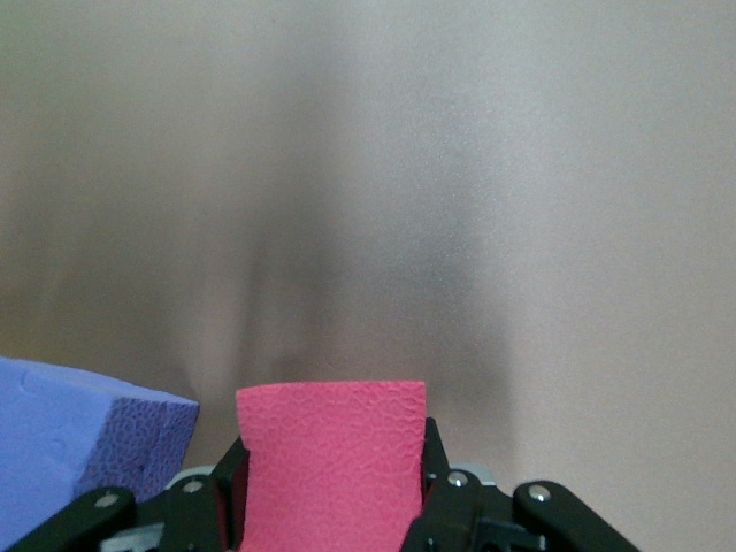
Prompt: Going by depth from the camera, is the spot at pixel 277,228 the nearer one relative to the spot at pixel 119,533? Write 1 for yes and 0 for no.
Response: 0

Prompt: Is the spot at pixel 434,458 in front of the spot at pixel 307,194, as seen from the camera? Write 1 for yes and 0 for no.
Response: 1

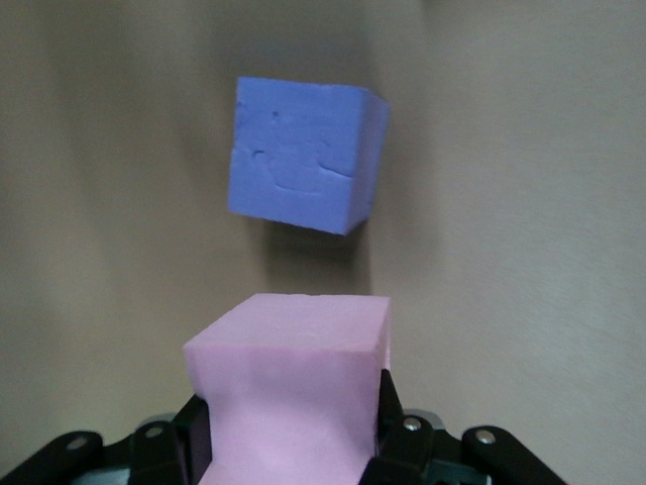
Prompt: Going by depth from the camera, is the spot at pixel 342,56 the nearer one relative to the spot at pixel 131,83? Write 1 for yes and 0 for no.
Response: 1

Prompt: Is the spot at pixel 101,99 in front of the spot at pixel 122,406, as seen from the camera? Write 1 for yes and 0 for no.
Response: 1

